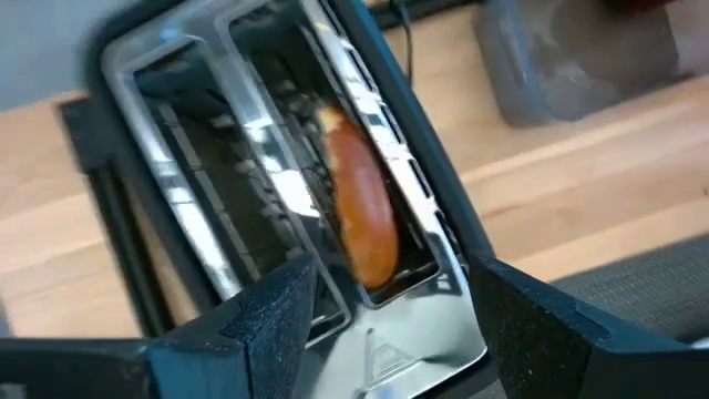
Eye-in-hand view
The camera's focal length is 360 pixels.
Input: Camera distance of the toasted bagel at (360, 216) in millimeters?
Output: 146 mm.
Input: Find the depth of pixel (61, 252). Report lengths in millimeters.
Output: 325 mm.
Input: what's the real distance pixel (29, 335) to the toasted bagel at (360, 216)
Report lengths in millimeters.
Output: 365 mm.
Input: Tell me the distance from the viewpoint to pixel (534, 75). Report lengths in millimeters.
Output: 264 mm.
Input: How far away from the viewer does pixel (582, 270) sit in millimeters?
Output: 341 mm.
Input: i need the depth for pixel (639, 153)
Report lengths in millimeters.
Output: 343 mm.
